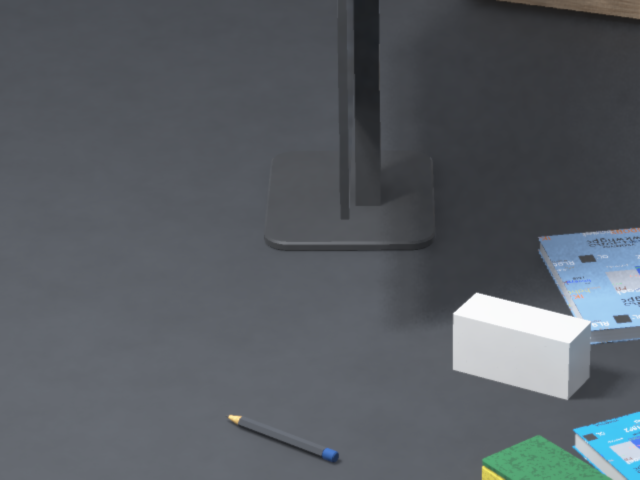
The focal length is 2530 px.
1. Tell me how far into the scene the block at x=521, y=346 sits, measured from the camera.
2.22 metres
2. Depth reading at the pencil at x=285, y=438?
2.16 metres
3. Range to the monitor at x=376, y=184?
2.55 metres
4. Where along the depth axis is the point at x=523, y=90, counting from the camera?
2.84 metres
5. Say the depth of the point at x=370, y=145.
2.53 metres
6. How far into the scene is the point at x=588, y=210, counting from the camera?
2.56 metres
